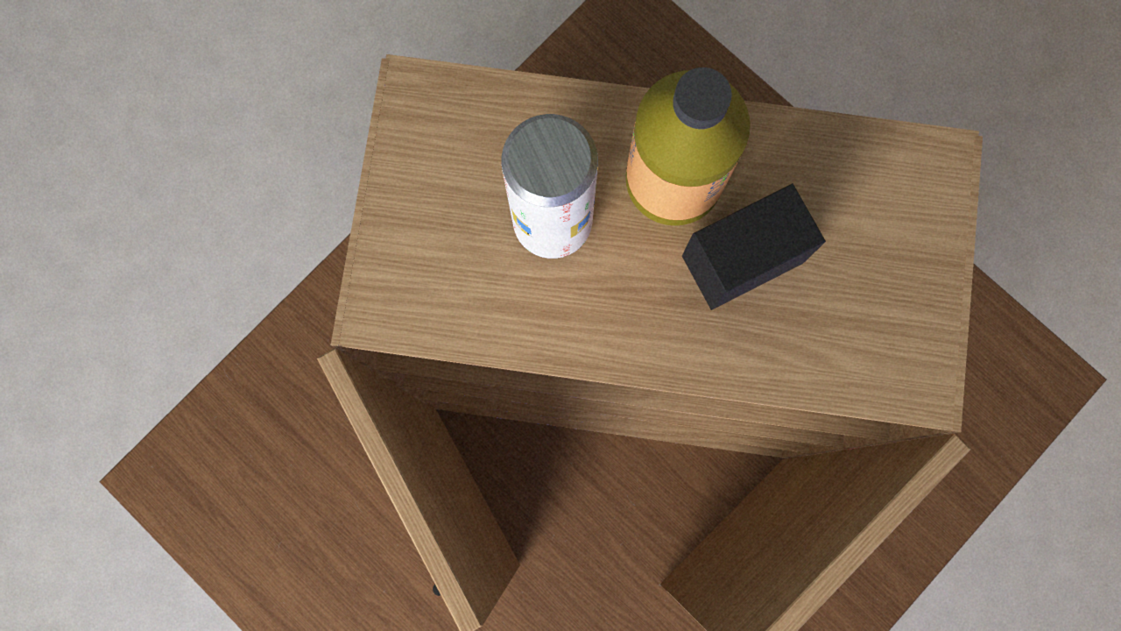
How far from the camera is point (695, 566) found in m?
1.072

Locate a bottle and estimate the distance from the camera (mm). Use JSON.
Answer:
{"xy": [686, 145], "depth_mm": 572}

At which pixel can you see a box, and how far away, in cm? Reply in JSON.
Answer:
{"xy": [752, 246], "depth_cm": 62.3}

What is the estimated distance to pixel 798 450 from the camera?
106.5cm

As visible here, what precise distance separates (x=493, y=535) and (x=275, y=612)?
1.006 feet

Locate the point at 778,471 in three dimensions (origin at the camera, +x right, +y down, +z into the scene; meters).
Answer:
(0.244, 0.174, 1.153)

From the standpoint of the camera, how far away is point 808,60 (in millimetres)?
2271

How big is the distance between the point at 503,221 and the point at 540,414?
1.365 ft

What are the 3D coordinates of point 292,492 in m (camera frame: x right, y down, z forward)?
(-0.313, 0.207, 1.198)

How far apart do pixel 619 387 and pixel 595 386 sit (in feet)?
0.063

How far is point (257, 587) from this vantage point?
46.48 inches

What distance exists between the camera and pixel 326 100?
2.261 metres

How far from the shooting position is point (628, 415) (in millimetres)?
938

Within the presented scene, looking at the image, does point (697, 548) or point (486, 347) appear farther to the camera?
point (697, 548)

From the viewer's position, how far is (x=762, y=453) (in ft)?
3.930

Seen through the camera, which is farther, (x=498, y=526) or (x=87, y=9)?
(x=87, y=9)

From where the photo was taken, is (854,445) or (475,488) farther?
(475,488)

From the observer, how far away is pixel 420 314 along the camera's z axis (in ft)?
2.237

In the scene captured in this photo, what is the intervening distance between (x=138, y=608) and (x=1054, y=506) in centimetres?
187.4
